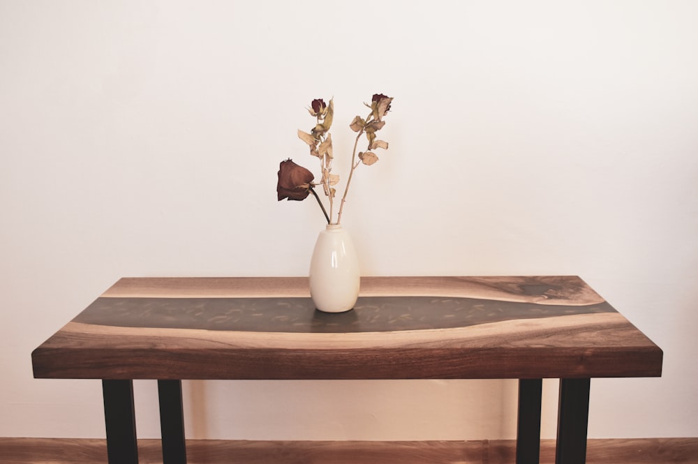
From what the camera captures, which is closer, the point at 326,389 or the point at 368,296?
the point at 368,296

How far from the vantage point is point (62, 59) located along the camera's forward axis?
1.55m

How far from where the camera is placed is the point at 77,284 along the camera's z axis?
5.43 ft

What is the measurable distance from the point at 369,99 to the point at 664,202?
2.69ft

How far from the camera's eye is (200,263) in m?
1.64

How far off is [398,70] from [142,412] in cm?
117

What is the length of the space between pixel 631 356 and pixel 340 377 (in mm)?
520

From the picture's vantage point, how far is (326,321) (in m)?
1.24

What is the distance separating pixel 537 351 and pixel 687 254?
792 millimetres

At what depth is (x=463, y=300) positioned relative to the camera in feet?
4.40

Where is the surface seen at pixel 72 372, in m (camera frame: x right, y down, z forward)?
(-0.51, 0.26, 1.11)

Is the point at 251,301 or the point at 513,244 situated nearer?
the point at 251,301

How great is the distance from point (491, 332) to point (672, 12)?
0.97 metres

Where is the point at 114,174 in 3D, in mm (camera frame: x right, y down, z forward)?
(-622, -153, 1599)

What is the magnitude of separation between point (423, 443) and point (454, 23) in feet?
3.72

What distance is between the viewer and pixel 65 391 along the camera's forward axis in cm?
170

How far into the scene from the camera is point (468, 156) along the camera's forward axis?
5.16 feet

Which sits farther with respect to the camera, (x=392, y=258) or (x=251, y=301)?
(x=392, y=258)

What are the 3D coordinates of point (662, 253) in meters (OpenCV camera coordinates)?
(0.84, 0.06, 1.61)

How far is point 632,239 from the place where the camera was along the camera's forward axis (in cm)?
161

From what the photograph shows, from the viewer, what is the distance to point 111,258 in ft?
5.38
